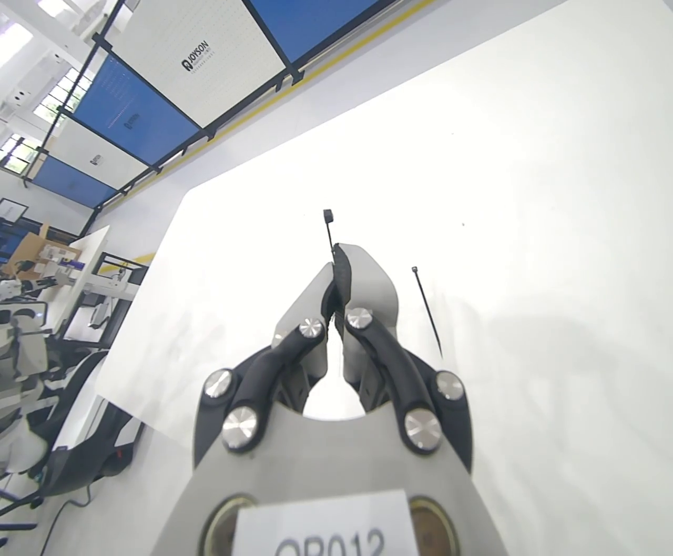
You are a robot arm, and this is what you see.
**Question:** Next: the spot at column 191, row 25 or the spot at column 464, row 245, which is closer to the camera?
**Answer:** the spot at column 464, row 245

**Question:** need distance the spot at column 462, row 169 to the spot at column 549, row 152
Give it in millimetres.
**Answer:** 80 mm

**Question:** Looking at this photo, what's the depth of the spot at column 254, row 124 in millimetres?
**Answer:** 2219 mm

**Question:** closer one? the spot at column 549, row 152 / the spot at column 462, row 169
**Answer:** the spot at column 549, row 152

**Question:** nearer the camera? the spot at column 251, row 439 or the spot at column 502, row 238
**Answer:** the spot at column 251, row 439

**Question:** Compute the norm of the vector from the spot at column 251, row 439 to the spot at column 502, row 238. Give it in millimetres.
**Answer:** 251 mm

